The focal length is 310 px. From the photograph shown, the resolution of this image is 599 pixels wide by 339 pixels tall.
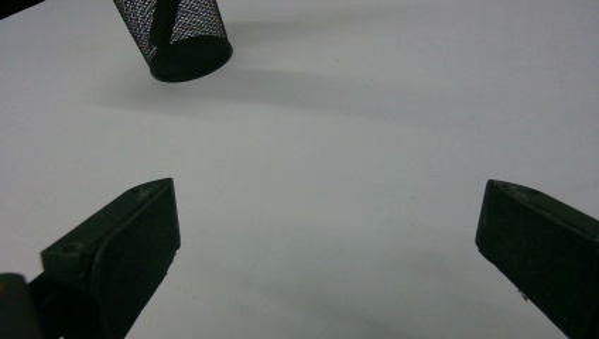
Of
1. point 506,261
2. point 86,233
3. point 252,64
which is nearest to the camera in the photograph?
point 86,233

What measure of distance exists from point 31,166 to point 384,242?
25.2 centimetres

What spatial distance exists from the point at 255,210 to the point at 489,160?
13.3cm

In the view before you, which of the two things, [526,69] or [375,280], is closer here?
[375,280]

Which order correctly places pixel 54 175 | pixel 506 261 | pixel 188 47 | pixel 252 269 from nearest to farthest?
pixel 506 261 < pixel 252 269 < pixel 54 175 < pixel 188 47

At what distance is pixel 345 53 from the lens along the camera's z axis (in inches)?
10.76

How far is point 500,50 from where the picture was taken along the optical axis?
244 millimetres

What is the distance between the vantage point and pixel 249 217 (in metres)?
0.167

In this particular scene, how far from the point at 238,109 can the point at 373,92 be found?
0.340 feet

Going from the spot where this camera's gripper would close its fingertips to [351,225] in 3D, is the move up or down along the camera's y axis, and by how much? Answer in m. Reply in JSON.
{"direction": "down", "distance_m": 0.022}

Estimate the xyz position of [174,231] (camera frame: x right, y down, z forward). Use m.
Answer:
(-0.034, 0.017, 0.083)

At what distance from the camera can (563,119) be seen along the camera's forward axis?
184 millimetres

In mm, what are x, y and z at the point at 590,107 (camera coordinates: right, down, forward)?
(178, -37, 187)

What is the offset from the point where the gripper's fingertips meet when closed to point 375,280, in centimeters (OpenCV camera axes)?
(2.5, 4.2, 2.2)

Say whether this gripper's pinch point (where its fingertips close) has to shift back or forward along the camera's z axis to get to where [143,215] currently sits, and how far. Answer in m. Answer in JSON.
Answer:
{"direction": "back", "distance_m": 0.042}

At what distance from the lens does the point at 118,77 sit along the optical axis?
0.305 metres

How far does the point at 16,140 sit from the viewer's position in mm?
249

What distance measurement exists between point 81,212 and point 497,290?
0.733 feet

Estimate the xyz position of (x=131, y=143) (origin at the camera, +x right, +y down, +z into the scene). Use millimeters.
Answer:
(-123, -19, 226)

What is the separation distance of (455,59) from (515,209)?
205mm

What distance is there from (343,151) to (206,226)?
0.091 m

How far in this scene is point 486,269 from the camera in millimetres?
131

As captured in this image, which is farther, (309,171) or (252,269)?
(309,171)

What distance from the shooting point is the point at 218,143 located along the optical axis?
8.37 inches

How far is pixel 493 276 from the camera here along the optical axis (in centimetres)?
12.9

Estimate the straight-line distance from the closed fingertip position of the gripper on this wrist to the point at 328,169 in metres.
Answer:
0.070

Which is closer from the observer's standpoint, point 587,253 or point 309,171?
point 587,253
